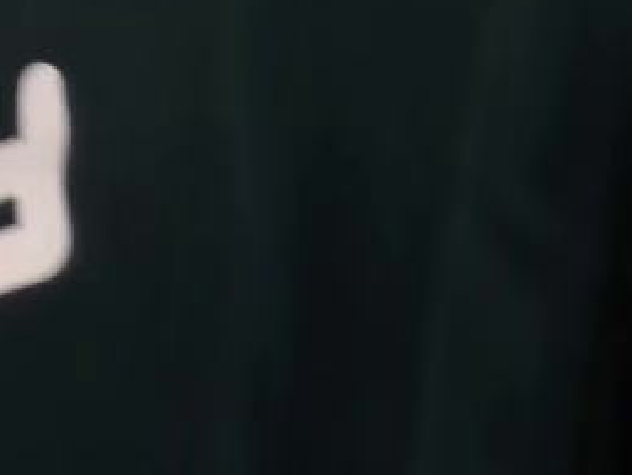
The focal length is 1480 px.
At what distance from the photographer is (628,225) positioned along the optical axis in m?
0.24

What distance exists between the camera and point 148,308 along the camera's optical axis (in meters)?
0.30

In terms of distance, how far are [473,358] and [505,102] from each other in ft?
0.15

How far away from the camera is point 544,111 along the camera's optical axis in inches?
9.90

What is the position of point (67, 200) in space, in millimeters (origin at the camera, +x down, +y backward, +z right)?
(-8, -320, -51)

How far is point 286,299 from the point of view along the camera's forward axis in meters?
0.28

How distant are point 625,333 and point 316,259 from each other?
0.216ft

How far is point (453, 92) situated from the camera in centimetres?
26.4

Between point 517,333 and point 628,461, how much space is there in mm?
30

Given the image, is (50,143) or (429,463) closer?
(429,463)

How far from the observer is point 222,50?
0.988ft

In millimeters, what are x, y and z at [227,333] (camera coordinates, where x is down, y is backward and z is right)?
(18, -286, -17)

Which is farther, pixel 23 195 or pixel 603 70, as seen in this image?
pixel 23 195

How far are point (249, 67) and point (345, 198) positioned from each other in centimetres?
3.8

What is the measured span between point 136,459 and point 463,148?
3.55 inches

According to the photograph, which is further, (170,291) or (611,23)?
(170,291)

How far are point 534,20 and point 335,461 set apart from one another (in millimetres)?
85

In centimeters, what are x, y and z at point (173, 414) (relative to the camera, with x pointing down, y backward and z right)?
(3.4, -29.1, -2.7)

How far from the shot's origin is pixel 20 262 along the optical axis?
1.066 feet

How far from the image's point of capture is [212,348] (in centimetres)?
28.8

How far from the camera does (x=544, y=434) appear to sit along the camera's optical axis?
24.0 centimetres
